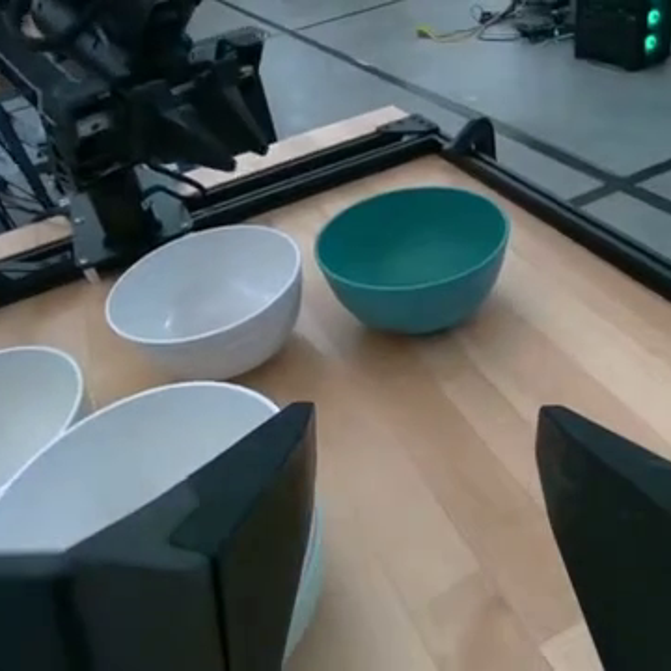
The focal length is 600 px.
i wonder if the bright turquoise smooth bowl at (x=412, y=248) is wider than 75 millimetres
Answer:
yes
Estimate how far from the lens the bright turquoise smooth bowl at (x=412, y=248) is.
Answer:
537 millimetres
